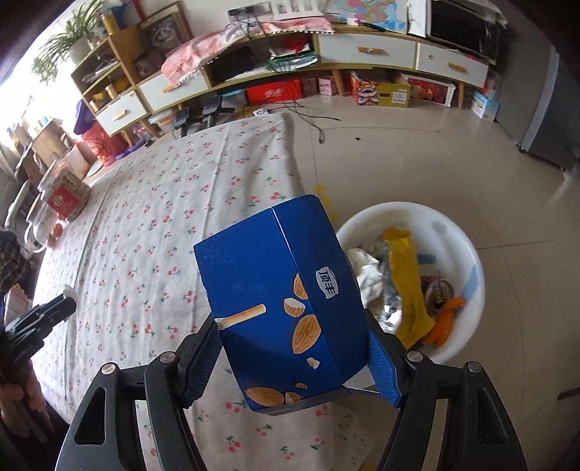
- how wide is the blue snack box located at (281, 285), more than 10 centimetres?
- no
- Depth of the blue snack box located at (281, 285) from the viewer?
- about 3.7 inches
